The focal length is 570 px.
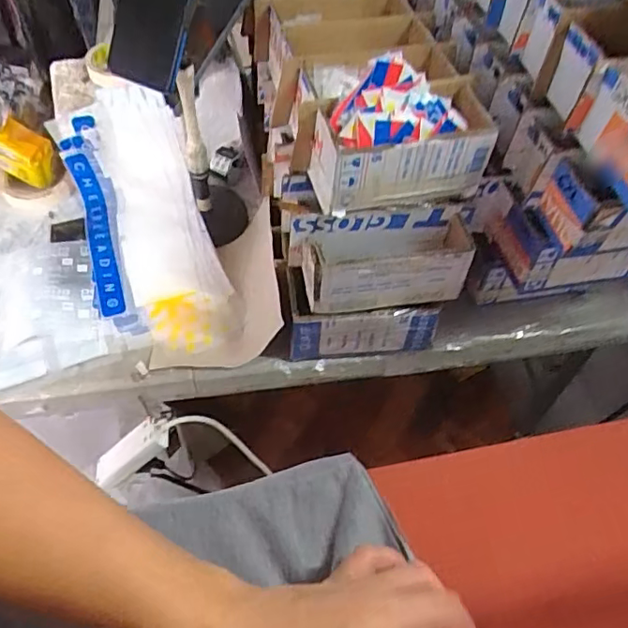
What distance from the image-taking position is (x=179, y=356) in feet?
2.063

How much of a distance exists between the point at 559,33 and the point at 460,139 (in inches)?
4.61

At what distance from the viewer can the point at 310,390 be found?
148.2 cm

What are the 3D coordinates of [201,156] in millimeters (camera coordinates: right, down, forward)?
(-131, -185, 673)

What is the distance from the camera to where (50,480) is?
0.958 feet

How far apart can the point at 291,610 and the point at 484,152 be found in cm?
40.9

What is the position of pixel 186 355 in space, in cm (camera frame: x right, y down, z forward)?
(-13.9, 4.6, 62.8)

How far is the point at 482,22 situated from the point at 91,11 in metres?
1.289

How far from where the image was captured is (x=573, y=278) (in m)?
0.608

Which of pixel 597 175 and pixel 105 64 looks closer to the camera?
pixel 597 175

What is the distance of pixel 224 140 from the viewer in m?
0.798

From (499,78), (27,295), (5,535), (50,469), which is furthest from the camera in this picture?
(27,295)

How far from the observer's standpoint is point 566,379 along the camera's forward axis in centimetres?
97.2

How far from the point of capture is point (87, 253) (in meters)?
0.711

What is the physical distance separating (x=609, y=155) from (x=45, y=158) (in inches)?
26.24

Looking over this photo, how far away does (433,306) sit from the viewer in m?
0.591

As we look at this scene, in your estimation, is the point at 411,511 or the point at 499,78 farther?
the point at 499,78

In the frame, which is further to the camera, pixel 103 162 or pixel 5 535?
pixel 103 162

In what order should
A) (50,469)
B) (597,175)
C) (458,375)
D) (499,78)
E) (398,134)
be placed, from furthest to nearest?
(458,375) > (499,78) > (398,134) > (597,175) > (50,469)

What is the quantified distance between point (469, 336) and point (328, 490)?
0.327 meters

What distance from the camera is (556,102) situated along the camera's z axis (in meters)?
0.525

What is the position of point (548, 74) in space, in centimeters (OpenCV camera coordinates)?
(21.2, -21.6, 51.9)

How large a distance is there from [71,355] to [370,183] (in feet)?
1.237
